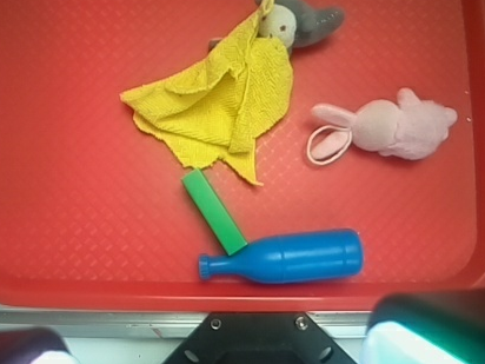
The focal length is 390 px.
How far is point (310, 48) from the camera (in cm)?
28.8
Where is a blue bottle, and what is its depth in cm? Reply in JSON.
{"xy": [281, 257], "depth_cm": 25.5}
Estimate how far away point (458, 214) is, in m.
0.285
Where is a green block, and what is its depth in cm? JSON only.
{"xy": [214, 212], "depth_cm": 25.6}
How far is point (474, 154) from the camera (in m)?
0.288
